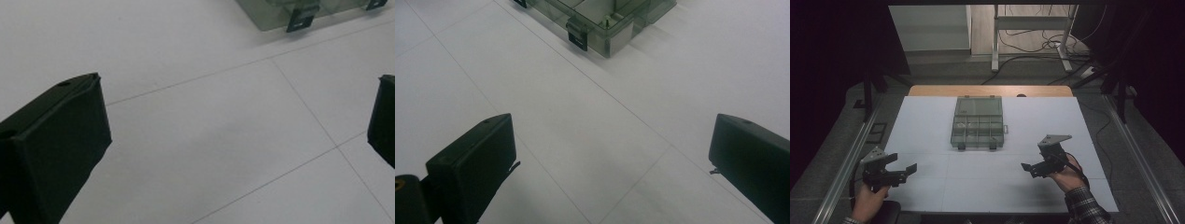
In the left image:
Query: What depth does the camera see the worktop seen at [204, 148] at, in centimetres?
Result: The worktop seen at [204, 148] sits about 18.7 centimetres away.
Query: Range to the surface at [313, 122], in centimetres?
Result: Its depth is about 21.1 centimetres.
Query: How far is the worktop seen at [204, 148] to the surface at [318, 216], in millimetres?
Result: The distance is about 84 millimetres.
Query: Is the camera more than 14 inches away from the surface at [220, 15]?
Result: No.
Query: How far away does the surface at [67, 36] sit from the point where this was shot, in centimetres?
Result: 22.1 centimetres or so.
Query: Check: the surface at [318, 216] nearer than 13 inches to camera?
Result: Yes.
